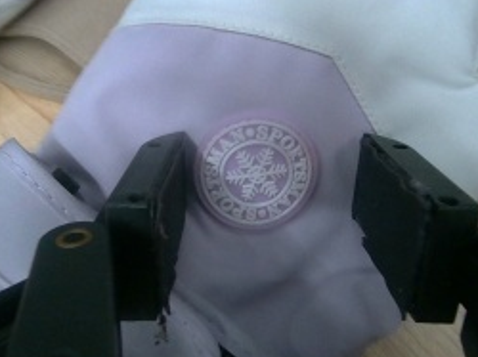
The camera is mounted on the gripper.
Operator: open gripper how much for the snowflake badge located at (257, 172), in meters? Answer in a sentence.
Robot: From the image, the width of the snowflake badge located at (257, 172) is estimated at 0.025 metres.
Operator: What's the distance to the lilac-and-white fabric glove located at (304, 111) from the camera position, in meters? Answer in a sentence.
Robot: Looking through the camera, the lilac-and-white fabric glove located at (304, 111) is about 0.094 metres away.
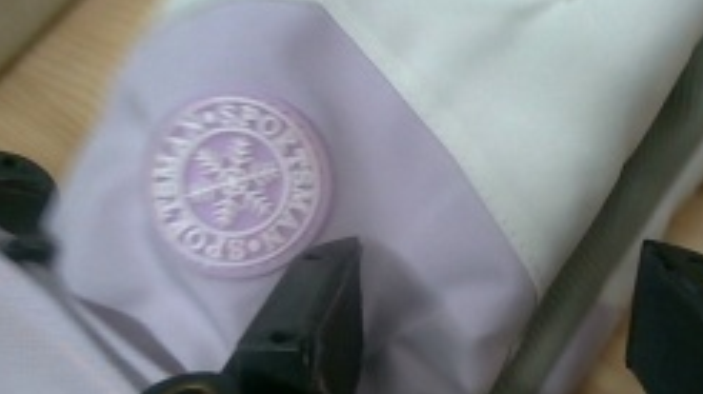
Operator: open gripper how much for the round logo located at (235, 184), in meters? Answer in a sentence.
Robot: From the image, the width of the round logo located at (235, 184) is estimated at 0.032 metres.
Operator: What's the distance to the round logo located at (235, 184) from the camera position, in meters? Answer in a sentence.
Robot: Looking through the camera, the round logo located at (235, 184) is about 0.110 metres away.
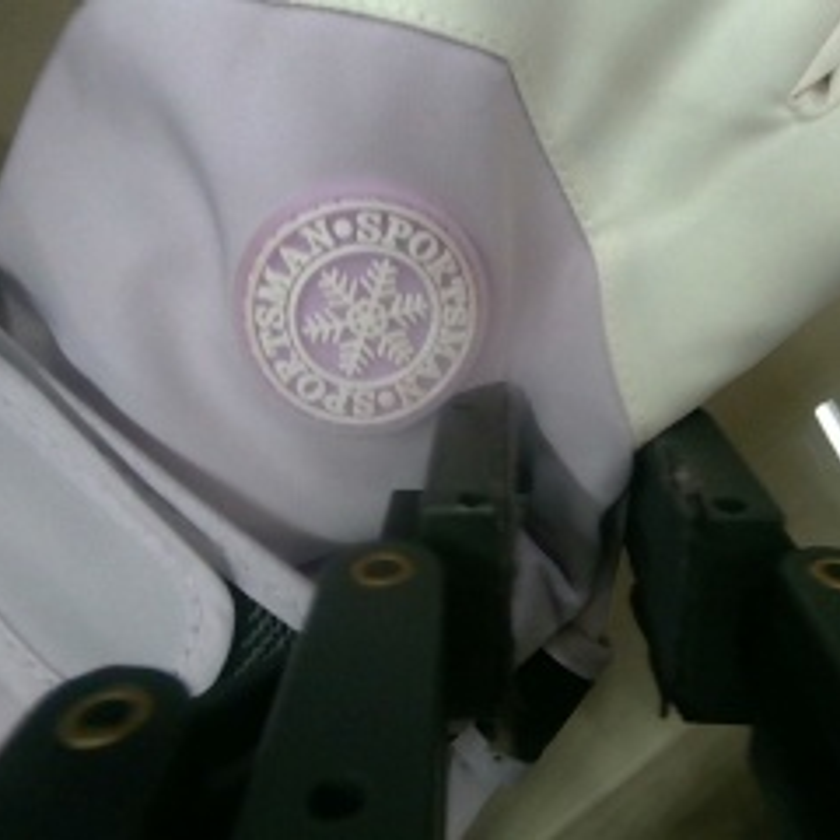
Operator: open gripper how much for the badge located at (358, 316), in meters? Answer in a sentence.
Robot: From the image, the width of the badge located at (358, 316) is estimated at 0.026 metres.
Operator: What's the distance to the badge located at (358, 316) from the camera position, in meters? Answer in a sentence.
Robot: Looking through the camera, the badge located at (358, 316) is about 0.087 metres away.
